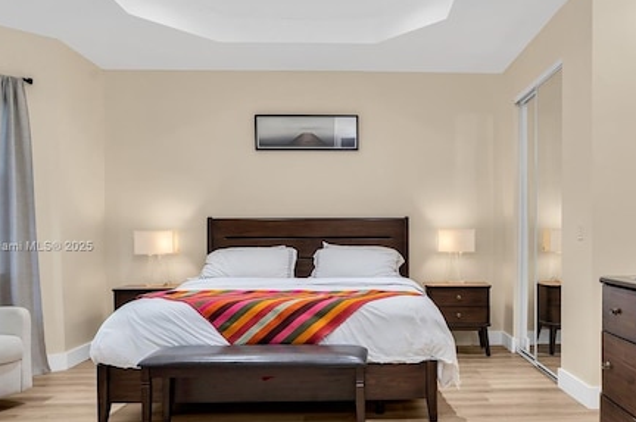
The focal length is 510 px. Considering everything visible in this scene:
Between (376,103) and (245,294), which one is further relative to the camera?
(376,103)

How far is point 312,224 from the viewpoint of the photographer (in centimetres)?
495

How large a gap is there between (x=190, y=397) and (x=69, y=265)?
7.38 feet

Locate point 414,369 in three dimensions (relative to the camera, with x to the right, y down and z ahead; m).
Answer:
(0.57, 0.94, 2.91)

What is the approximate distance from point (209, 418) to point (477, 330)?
2540 millimetres

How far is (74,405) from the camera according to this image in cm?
345

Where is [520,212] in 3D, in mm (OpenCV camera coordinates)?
(1834, 12, 4460)

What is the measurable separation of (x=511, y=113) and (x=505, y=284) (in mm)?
1621

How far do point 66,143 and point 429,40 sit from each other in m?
3.20

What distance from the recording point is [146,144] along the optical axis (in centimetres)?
521

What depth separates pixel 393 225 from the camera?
4.88 m

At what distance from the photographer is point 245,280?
4180 millimetres

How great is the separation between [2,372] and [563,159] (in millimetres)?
3956

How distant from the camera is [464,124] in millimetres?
4984

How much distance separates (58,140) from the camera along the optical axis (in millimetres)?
4601

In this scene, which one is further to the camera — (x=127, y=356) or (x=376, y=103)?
(x=376, y=103)

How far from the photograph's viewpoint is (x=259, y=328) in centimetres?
308

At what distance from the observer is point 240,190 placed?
5132 millimetres

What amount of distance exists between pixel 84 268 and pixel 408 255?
297 centimetres

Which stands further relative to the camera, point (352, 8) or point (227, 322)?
point (352, 8)

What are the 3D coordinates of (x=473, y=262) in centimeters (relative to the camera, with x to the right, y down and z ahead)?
(154, 51, 490)

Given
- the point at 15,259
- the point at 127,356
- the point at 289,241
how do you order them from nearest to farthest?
the point at 127,356, the point at 15,259, the point at 289,241

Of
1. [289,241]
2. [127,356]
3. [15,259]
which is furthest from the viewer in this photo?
[289,241]
